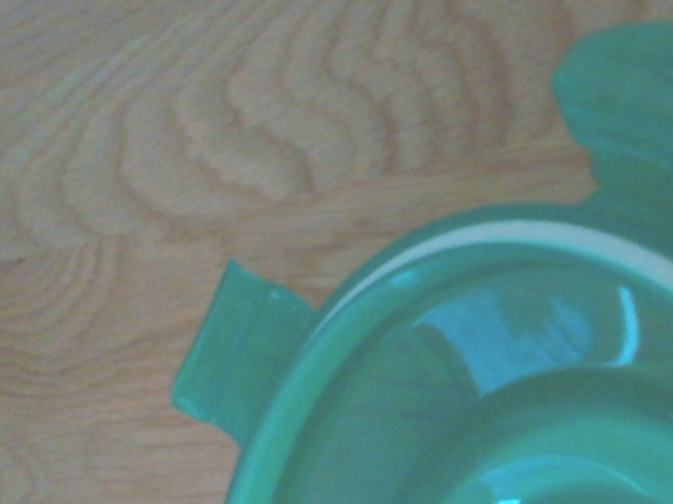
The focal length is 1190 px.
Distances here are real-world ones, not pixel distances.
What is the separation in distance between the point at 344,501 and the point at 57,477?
140 mm

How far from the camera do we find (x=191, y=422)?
28.0cm

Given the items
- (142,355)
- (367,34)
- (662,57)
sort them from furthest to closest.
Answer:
1. (142,355)
2. (367,34)
3. (662,57)

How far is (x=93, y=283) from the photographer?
325 millimetres

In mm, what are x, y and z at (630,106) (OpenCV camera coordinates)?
(44, -22, 176)

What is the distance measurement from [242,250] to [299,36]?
4.8 cm

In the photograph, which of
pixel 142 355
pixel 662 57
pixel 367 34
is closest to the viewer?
pixel 662 57

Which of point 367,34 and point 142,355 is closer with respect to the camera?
point 367,34

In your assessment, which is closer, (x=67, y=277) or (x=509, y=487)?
(x=509, y=487)

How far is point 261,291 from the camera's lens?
252 millimetres

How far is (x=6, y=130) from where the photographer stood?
0.38m

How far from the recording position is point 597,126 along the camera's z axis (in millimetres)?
182

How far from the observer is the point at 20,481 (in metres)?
0.36

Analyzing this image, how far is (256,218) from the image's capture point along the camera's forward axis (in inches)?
10.30

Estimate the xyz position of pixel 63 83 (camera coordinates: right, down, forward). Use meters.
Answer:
(-0.076, -0.047, 0.344)

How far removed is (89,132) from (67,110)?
16 mm

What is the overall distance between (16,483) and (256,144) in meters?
0.15

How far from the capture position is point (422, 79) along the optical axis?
0.22 metres

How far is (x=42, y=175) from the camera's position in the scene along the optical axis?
0.35 meters

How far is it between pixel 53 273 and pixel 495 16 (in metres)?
0.18

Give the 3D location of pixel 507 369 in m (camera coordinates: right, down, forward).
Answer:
(0.027, 0.019, 0.189)

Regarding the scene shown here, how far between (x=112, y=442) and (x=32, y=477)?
0.05 m

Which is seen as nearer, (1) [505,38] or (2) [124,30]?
(1) [505,38]
